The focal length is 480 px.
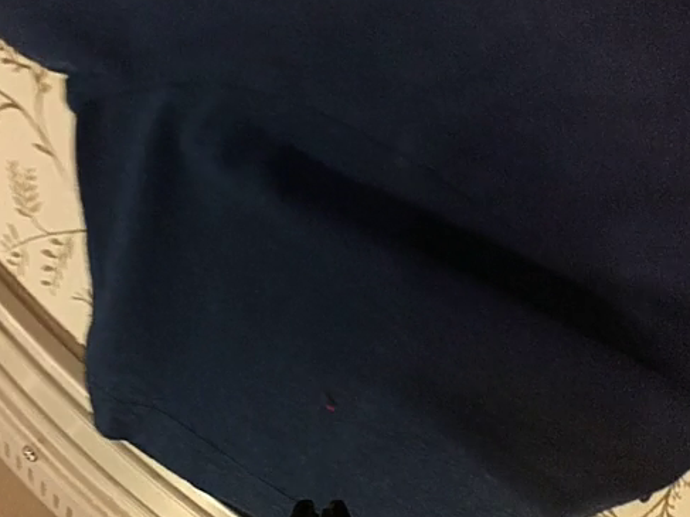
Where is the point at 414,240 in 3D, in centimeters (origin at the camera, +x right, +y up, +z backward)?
(1.6, 0.4, -10.9)

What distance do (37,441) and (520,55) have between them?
0.871 ft

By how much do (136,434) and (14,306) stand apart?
0.083 m

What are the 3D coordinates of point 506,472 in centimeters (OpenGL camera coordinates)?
(4.4, -5.6, -11.5)

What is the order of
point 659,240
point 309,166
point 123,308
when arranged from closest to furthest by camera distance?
point 659,240 < point 309,166 < point 123,308

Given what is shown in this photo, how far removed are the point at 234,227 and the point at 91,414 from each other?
120mm

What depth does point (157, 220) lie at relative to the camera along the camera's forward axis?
0.435 feet

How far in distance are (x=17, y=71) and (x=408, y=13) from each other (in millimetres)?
145

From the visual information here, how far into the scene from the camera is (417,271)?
11.0cm

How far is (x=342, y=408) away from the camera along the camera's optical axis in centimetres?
12.8

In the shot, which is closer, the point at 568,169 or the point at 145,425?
the point at 568,169

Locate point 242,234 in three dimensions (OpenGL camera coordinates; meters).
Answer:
(-0.027, 0.006, -0.124)

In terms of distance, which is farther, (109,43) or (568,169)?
(109,43)

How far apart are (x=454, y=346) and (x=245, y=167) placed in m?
0.067

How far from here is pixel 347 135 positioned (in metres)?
0.107

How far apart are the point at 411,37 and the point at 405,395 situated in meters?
0.086

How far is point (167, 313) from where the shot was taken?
141 millimetres

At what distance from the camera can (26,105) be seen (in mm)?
145

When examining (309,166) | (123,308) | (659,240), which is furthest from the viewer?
(123,308)

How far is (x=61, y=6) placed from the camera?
4.96 inches

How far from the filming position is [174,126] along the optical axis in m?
0.121

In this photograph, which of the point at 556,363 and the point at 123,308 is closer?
the point at 556,363

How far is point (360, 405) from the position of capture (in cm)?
12.6
